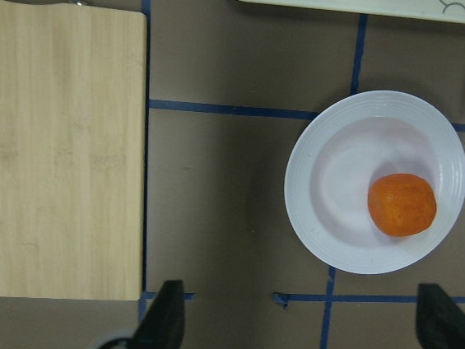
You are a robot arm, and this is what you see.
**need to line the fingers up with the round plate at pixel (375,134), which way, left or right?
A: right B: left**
A

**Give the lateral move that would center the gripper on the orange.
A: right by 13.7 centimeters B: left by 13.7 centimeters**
A

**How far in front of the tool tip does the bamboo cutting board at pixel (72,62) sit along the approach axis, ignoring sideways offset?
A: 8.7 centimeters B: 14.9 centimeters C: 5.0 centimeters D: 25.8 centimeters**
D

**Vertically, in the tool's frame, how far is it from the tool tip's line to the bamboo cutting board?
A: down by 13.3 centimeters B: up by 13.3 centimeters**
B

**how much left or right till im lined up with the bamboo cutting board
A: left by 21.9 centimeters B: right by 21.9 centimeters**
A

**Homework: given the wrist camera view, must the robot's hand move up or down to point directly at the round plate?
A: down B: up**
B

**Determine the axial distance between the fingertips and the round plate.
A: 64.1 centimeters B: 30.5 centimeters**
B

